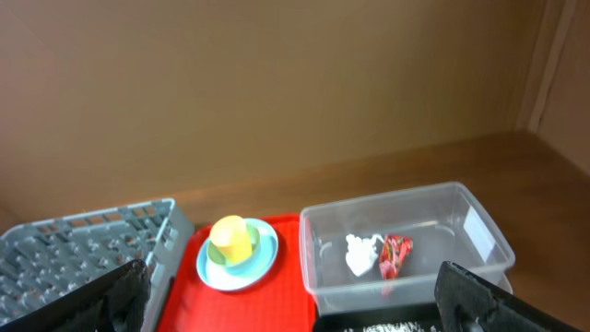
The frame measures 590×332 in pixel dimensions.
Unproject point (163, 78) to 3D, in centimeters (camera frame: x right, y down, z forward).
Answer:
(-30.1, -20.2, 69.8)

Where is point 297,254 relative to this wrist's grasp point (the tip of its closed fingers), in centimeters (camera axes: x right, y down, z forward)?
(1.1, 15.4, 53.8)

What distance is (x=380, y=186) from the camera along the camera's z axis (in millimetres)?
734

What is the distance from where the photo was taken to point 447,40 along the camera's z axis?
2.117 feet

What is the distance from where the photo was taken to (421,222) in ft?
1.966

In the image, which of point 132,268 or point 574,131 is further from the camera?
point 574,131

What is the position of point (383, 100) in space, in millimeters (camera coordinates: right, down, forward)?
(222, -158, 730)

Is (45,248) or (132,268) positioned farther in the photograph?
(45,248)

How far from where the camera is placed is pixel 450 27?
0.630 metres

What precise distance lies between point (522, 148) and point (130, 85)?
957 mm

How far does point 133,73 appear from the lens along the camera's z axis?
0.689m

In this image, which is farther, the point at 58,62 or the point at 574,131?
the point at 58,62

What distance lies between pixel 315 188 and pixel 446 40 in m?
0.453

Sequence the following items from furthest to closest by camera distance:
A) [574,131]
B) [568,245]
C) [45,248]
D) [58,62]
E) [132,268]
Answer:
[45,248] → [58,62] → [574,131] → [568,245] → [132,268]

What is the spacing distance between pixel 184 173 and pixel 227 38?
0.412m

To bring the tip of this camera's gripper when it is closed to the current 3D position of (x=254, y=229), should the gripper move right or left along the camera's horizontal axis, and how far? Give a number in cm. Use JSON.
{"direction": "left", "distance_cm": 8.0}

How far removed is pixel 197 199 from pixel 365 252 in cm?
51.1

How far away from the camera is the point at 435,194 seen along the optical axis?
0.555 meters

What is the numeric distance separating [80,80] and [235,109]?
1.204ft

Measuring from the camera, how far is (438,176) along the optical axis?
0.716 m

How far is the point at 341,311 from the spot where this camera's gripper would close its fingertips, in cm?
44.2

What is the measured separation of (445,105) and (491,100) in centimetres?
11.0

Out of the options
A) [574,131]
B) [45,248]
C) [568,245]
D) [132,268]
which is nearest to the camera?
[132,268]

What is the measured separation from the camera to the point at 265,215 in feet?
2.454

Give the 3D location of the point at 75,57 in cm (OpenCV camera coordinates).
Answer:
(-49.0, -24.2, 66.8)

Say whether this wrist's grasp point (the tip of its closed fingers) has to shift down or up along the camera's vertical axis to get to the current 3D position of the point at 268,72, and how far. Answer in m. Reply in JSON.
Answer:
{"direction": "up", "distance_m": 0.248}

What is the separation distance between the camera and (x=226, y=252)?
58.2 cm
